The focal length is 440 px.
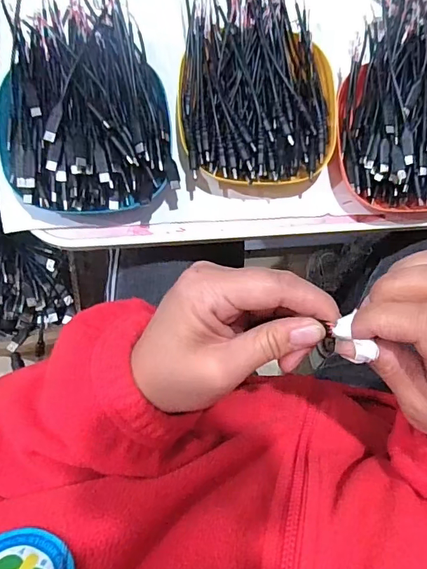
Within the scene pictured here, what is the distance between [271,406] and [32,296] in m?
0.49

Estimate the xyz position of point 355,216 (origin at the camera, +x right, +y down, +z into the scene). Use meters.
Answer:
(0.136, -0.064, 0.414)

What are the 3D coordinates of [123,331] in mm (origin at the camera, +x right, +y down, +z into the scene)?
(-52, 28, 259)

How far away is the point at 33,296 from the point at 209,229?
0.39m

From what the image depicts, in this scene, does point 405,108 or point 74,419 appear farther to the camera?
point 405,108

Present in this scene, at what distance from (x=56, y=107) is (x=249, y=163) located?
6.18 inches

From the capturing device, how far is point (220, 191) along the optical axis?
414 millimetres

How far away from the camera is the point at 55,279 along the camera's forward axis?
27.41 inches

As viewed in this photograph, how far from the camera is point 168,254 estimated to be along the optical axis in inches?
19.28

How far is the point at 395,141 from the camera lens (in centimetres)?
37.1

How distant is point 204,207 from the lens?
1.361 feet

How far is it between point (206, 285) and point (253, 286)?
23 mm

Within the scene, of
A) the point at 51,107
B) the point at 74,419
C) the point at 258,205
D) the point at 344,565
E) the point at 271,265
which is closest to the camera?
the point at 344,565

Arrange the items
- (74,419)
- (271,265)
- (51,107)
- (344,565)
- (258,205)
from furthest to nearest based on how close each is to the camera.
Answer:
(271,265) → (258,205) → (51,107) → (74,419) → (344,565)

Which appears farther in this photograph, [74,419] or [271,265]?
[271,265]

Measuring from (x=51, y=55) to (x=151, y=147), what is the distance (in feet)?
0.34

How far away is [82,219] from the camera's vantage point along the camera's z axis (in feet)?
1.33

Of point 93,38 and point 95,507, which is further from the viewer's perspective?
point 93,38

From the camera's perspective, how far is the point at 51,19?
0.39 meters

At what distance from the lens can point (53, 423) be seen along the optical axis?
9.72 inches

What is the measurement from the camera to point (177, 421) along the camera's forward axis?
244 millimetres

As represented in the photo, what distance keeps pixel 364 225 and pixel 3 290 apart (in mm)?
532

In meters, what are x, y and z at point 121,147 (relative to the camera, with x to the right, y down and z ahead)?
(-0.071, -0.107, 0.367)
